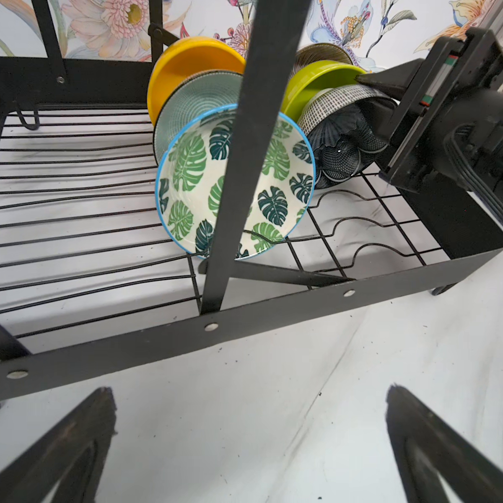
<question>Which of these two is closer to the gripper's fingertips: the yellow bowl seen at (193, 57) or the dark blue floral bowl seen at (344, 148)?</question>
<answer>the yellow bowl</answer>
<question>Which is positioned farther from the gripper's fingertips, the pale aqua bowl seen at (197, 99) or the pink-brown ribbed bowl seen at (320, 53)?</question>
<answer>the pink-brown ribbed bowl</answer>
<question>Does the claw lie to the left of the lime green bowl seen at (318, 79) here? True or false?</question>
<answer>true</answer>
